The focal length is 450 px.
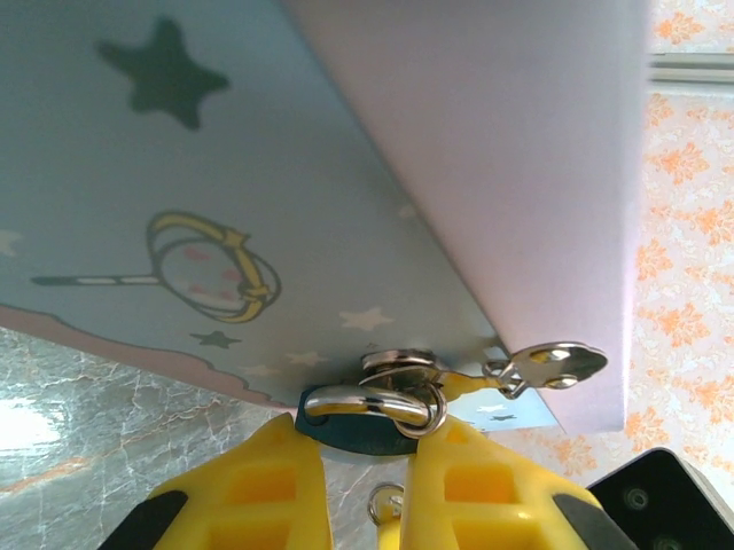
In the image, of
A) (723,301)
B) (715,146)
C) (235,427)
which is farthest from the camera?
(715,146)

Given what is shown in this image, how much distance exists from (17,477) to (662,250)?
27.75 inches

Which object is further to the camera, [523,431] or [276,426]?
[523,431]

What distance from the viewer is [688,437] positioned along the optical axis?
55.2cm

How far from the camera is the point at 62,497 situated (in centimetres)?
14.7

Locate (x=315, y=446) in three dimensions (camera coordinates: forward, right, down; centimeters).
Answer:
(8.0, -0.8, 3.0)

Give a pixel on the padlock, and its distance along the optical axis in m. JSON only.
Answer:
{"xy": [344, 424], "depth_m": 0.079}

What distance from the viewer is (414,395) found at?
0.07 metres

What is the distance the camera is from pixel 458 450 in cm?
7.7

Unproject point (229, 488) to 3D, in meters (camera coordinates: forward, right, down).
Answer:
(0.068, -0.020, 0.032)

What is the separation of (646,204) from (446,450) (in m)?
0.69

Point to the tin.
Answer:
[229,171]

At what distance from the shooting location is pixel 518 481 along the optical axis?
0.07 meters

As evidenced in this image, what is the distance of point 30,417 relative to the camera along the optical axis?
131mm

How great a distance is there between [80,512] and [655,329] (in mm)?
655

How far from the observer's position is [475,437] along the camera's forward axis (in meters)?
0.08

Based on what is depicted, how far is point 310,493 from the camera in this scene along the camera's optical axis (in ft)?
0.21

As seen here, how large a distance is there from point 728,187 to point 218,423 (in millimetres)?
693

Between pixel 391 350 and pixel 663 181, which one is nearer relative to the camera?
pixel 391 350
